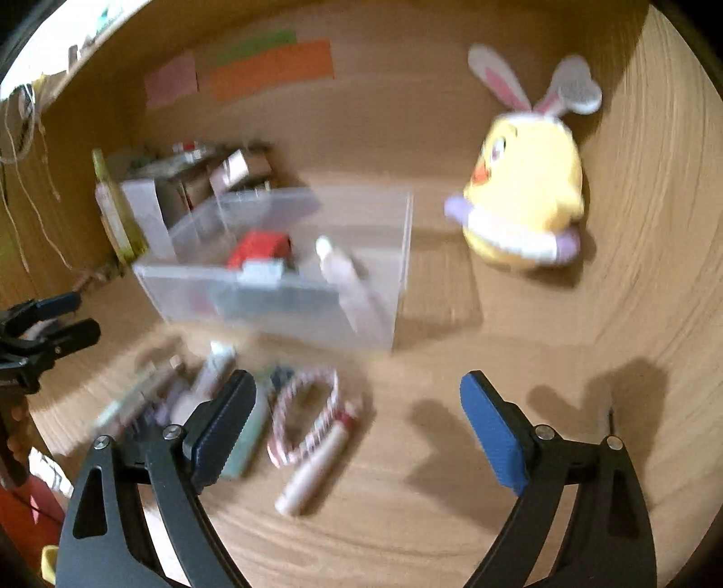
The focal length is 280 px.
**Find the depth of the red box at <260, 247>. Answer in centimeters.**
30.7

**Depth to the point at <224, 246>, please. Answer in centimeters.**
35.1

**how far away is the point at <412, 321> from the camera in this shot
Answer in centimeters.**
24.7

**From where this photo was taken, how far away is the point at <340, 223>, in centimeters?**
32.0

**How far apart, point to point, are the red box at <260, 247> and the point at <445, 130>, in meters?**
0.285

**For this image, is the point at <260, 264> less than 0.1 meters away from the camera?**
no

